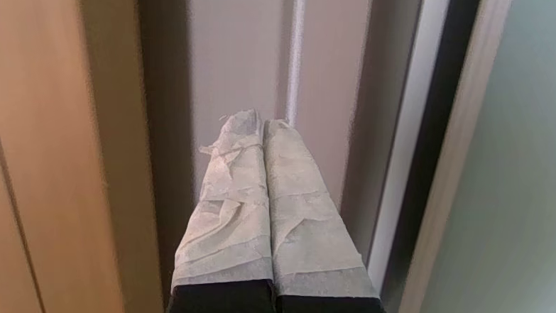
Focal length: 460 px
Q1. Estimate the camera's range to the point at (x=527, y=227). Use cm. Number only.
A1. 32.8

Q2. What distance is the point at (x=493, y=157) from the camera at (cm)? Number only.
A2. 32.3

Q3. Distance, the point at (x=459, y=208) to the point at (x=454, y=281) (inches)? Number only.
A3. 2.6

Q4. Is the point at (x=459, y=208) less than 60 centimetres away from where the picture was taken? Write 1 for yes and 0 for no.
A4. 1

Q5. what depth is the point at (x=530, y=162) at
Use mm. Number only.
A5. 310

